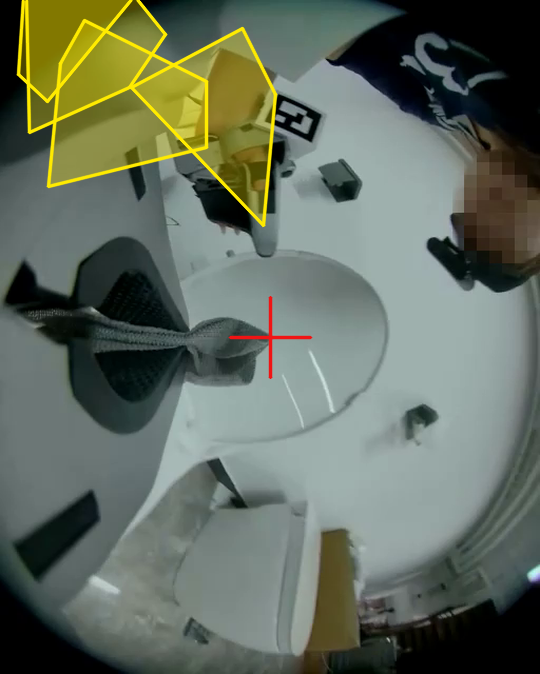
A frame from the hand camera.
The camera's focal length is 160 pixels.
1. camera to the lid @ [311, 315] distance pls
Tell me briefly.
From the lens, the lid @ [311, 315] is about 31.5 cm away.
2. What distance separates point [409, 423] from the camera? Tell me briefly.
The camera is separated from point [409, 423] by 55.4 cm.
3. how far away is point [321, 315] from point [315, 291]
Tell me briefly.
Point [321, 315] lies at a distance from point [315, 291] of about 5.2 cm.
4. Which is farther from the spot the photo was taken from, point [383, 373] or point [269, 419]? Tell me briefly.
In this photo, of point [383, 373] and point [269, 419], the more distant one is point [383, 373].
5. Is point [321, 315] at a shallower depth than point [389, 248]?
Yes.
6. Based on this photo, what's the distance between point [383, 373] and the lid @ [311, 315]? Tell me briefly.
The distance of point [383, 373] from the lid @ [311, 315] is about 51.9 cm.
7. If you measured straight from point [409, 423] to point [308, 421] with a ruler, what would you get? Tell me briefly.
Measured point to point, point [409, 423] and point [308, 421] are 69.1 cm apart.
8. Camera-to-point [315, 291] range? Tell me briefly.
Looking through the camera, point [315, 291] is about 31.5 cm away.
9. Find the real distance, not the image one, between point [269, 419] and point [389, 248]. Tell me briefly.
The direct distance between point [269, 419] and point [389, 248] works out to 81.7 cm.
